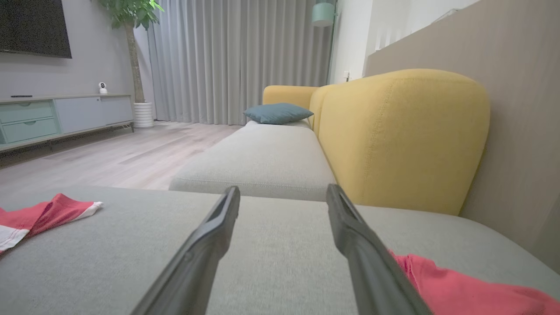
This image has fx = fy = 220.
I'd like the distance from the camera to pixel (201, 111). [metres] 3.83
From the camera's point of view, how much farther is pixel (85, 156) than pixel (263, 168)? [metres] 1.14
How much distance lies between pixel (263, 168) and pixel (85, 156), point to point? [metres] 2.02
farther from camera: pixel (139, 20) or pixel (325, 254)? pixel (139, 20)
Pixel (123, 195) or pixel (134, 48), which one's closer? pixel (123, 195)
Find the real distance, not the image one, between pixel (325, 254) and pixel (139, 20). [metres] 3.82
